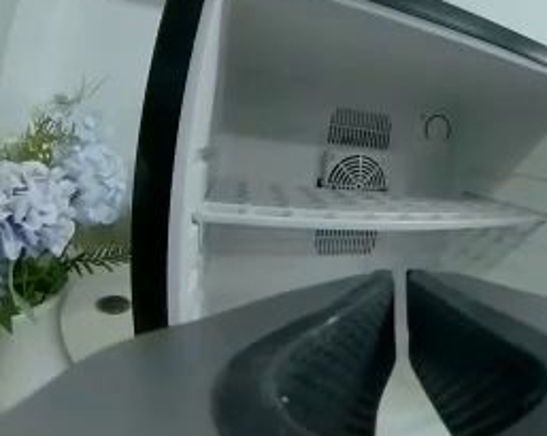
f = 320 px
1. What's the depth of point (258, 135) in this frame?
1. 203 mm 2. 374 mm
2.
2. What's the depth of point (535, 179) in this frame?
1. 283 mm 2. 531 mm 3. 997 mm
1.
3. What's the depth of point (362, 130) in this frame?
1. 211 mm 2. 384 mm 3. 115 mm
2.
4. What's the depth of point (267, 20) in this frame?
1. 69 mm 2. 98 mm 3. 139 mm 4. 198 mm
4.
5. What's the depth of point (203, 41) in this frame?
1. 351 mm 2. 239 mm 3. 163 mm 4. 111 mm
3.
